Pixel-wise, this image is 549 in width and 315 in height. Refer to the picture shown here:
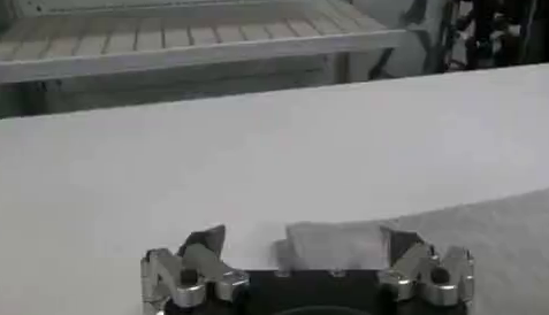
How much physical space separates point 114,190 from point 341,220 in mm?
176

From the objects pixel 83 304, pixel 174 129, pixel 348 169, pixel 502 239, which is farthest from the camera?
pixel 174 129

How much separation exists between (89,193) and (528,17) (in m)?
1.25

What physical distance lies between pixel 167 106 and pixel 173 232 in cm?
19.5

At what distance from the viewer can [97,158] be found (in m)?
0.34

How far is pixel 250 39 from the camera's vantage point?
0.83m

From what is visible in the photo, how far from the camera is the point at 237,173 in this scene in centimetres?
31.7

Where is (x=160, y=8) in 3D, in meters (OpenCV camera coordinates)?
(-0.312, -0.408, 1.026)

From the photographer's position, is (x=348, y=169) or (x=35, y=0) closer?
(x=348, y=169)

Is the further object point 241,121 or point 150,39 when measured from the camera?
point 150,39

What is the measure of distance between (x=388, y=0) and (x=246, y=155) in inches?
41.54

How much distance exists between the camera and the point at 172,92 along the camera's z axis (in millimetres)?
1147

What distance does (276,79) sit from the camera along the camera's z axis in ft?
3.98

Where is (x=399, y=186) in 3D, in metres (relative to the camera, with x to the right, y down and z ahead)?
(0.099, 0.023, 0.300)

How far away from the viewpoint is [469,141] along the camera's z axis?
35.4 centimetres

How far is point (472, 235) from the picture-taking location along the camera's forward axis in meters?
0.26

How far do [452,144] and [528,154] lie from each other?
0.07 m

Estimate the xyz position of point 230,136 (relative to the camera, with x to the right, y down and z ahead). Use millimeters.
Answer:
(-42, -20, 364)

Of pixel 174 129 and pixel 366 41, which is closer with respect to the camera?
pixel 174 129

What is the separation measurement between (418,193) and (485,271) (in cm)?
7.7

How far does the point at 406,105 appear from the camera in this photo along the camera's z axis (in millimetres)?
417

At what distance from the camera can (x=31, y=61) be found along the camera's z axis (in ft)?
2.35

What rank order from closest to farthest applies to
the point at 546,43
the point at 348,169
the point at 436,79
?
1. the point at 348,169
2. the point at 436,79
3. the point at 546,43
